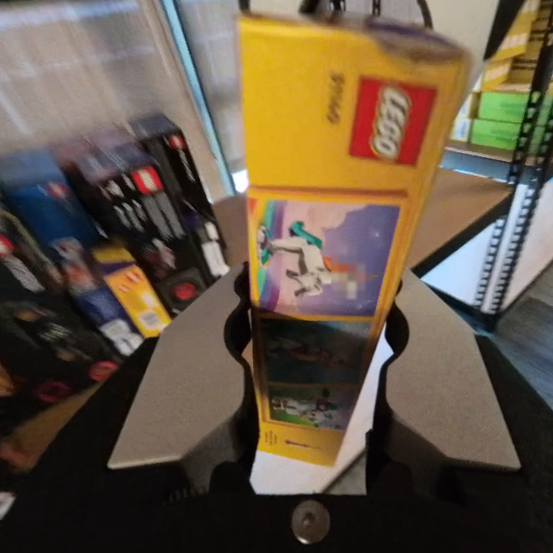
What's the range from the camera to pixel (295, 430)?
15.0 cm
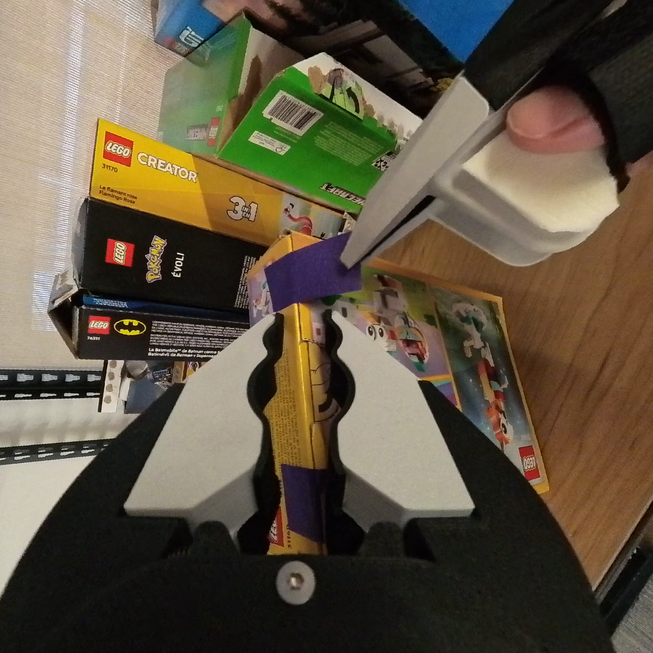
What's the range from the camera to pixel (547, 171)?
10.5 cm
